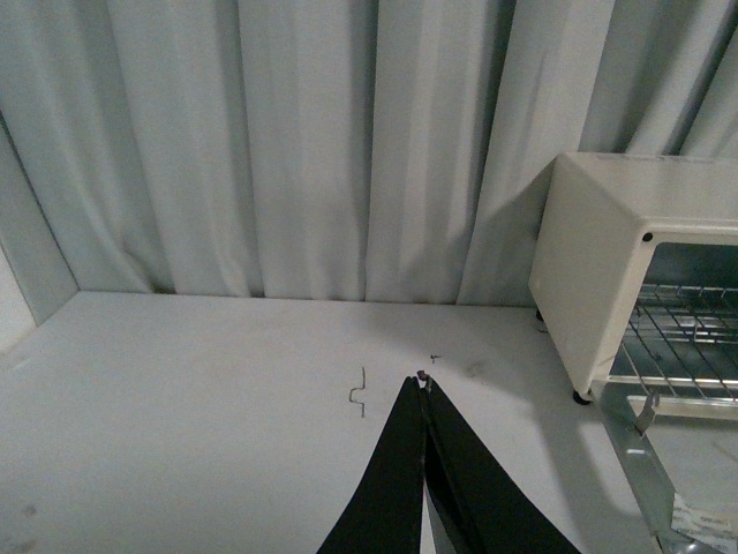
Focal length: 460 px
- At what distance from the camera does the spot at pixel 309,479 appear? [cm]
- It's roughly 37.6 cm from the lens.
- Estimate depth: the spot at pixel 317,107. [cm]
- Roughly 45.6 cm.
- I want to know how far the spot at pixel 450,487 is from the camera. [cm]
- That's 7.0 cm.
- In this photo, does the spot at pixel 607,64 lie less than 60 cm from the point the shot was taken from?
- Yes
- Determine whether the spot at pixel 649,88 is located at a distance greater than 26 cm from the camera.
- Yes
